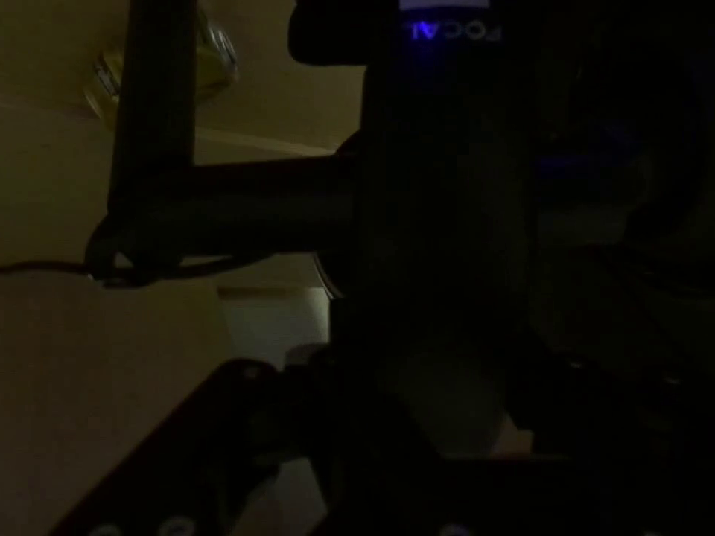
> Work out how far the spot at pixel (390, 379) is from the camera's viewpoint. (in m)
The spot at pixel (390, 379) sits about 0.138 m away.
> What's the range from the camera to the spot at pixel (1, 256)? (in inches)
It's 22.5 in away.
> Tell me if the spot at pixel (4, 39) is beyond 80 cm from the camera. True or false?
False
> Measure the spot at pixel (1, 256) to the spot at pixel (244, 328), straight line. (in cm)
28.9 cm
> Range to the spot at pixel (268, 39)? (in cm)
It's about 48.7 cm away.
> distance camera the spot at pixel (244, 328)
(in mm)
I'd estimate 710 mm.
